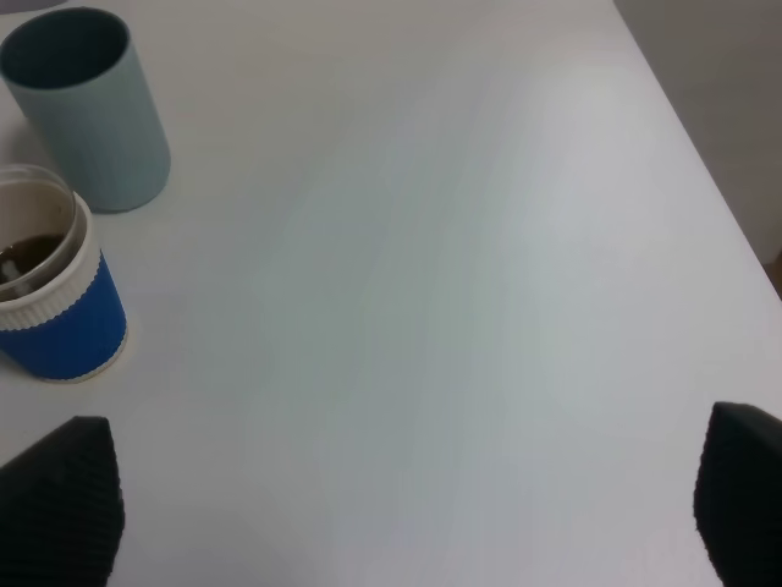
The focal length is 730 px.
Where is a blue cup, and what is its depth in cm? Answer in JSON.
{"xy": [49, 295], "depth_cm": 32.1}
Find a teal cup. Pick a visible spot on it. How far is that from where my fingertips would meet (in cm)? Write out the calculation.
Where the fingertips would meet: pixel (417, 487), depth ~ 12.0 cm
Teal cup: pixel (86, 110), depth ~ 38.8 cm
Forward = object depth - fingertip depth = 38.8 - 12.0 = 26.8 cm
Right of the fingertips ~ -16.2 cm
Down from the fingertips ~ -12.9 cm
Straight-line distance = sqrt(forward**2 + right**2 + down**2) = sqrt(26.8**2 + (-16.2)**2 + (-12.9)**2) = 33.9 cm
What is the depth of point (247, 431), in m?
0.364
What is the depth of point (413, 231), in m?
0.442
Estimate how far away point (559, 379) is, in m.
0.376
